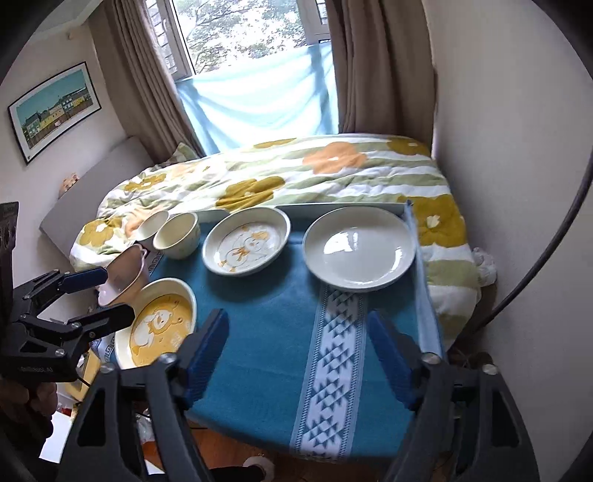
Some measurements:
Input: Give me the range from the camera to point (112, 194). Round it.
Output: It's roughly 115 cm from the lens.
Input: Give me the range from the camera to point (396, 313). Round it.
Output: It's roughly 30 cm from the lens.
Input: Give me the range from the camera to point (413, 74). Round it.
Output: It's roughly 88 cm from the lens.
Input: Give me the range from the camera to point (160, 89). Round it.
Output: It's roughly 123 cm from the lens.
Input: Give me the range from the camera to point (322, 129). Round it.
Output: It's roughly 149 cm from the lens.
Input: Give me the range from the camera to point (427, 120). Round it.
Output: It's roughly 106 cm from the lens.
